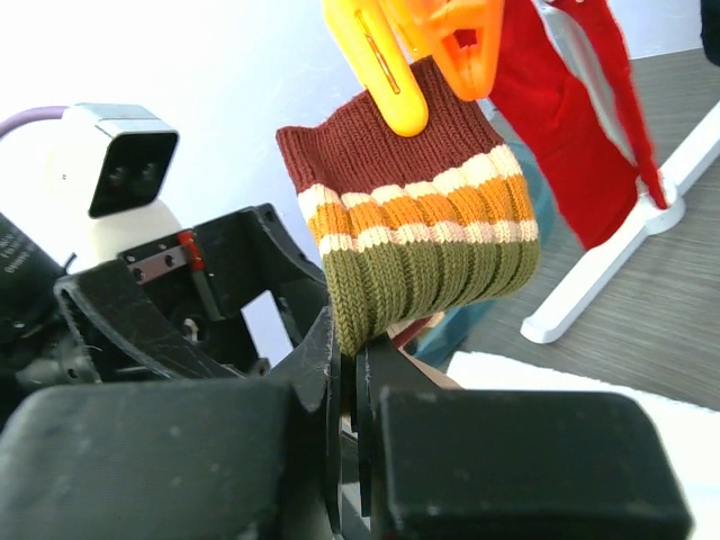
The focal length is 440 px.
- the spot at (x=455, y=42) camera depth: 117 millimeters
- depth to the spot at (x=66, y=335): 216 millimeters
- the spot at (x=29, y=99) range from camera: 519 millimeters
- depth margin the spot at (x=144, y=306) over the spot at (x=453, y=57): 44 millimeters
